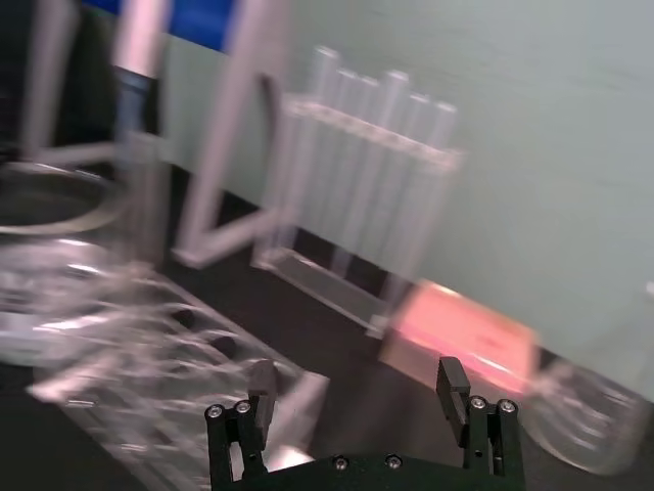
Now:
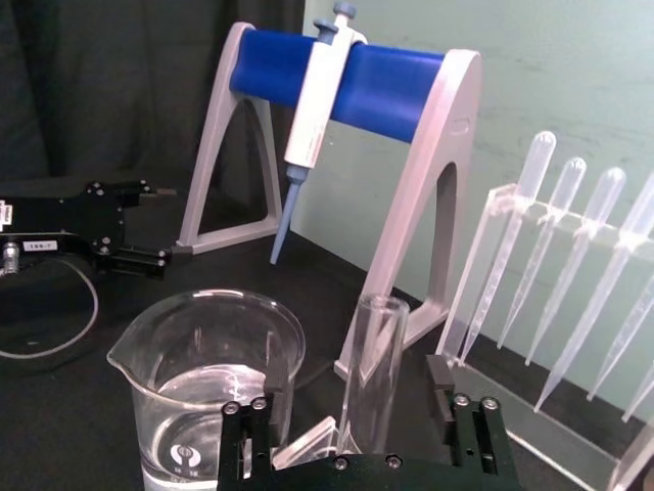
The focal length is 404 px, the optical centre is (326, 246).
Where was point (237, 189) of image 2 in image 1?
[97, 116]
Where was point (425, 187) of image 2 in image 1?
[242, 96]
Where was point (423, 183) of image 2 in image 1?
[238, 88]
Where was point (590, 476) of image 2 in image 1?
[368, 318]
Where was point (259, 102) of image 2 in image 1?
[99, 12]
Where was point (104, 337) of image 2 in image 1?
out of view
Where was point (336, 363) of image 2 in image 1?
[176, 251]
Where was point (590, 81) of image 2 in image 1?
[413, 26]
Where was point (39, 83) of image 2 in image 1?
out of view
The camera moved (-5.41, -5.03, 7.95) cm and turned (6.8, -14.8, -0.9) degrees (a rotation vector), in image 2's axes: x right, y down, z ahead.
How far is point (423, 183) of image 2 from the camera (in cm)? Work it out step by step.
In image 1: (238, 88)
Lens distortion: small
With the camera's turn undone = (238, 88) rotated by (-6.8, 14.8, 0.9) degrees = (347, 143)
Shift in x = 347 - 423 = -76 px
Pixels from centre = 347 - 326 = 21 px
Depth = (focal length · move right - pixels from centre · move ahead) / shift = (404 · (-5.41) - 21 · 7.95) / (-76) = (-2185.64 - 166.95) / (-76) = -2352.59 / (-76) = 31.0 cm
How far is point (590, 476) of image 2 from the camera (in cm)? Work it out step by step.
In image 1: (368, 318)
Lens distortion: small
With the camera's turn undone = (368, 318) rotated by (-6.8, 14.8, 0.9) degrees = (480, 377)
Shift in x = 480 - 590 = -110 px
Pixels from centre = 480 - 326 = 154 px
Depth = (focal length · move right - pixels from centre · move ahead) / shift = (404 · (-5.41) - 154 · 7.95) / (-110) = (-2185.64 - 1224.3) / (-110) = -3409.94 / (-110) = 31.0 cm
